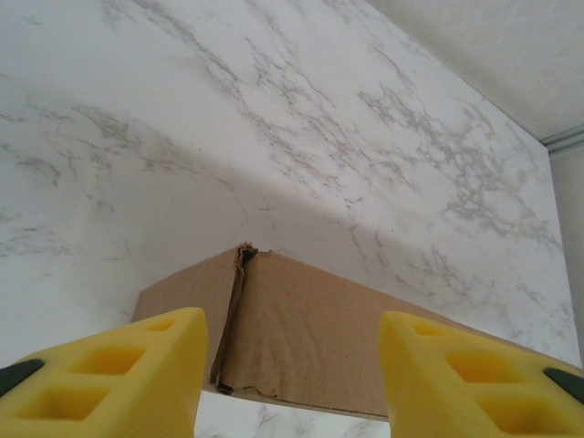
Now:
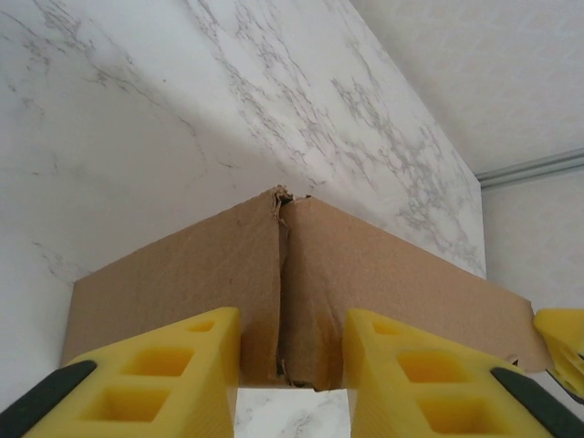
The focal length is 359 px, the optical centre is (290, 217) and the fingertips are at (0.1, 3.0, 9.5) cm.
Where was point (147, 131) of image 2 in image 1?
[192, 199]
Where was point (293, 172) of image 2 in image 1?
[328, 197]
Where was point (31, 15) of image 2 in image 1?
[92, 133]
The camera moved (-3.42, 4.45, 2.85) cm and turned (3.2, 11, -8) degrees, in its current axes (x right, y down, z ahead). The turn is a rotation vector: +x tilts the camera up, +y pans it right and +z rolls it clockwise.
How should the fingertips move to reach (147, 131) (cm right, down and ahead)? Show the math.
Same point in image 1: (192, 199)
Lens distortion: small
Without the rotation = (192, 199) rotated by (-3.2, -11, 8) degrees = (116, 199)
Disparity in y = 199 - 131 = 68 px
Pixels from centre = 199 - 217 = -18 px
Depth = (focal length * move down - pixels from centre * move ahead) / disparity = (359 * 4.45 - (-18) * 2.85) / 68 = (1597.55 - (-51.3)) / 68 = 1648.85 / 68 = 24.2 cm
Right of the camera = (x - centre x) * depth / focal length = (147 - 290) * 24.2 / 359 = -9.6 cm
Down from the camera = (y - centre y) * depth / focal length = (131 - 217) * 24.2 / 359 = -5.8 cm
From the fingertips = (right, down, depth) - fingertips = (-9.6, -5.8, 24.2) - (0.1, 3.0, 9.5) = (-9.7, -8.8, 14.7) cm
Between the fingers? no
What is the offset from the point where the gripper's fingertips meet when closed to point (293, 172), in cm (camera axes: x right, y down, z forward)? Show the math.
Same point in image 1: (328, 197)
Lens distortion: small
Without the rotation = (328, 197) rotated by (-3.2, -11, 8) degrees = (260, 218)
Disparity in y = 218 - 172 = 46 px
Pixels from centre = 218 - 217 = 1 px
Depth = (focal length * move down - pixels from centre * move ahead) / disparity = (359 * 4.45 - 1 * 2.85) / 46 = (1597.55 - 2.85) / 46 = 1594.7 / 46 = 34.7 cm
Right of the camera = (x - centre x) * depth / focal length = (293 - 290) * 34.7 / 359 = 0.3 cm
Down from the camera = (y - centre y) * depth / focal length = (172 - 217) * 34.7 / 359 = -4.3 cm
From the fingertips = (right, down, depth) - fingertips = (0.3, -4.3, 34.7) - (0.1, 3.0, 9.5) = (0.2, -7.3, 25.2) cm
Between the fingers? no
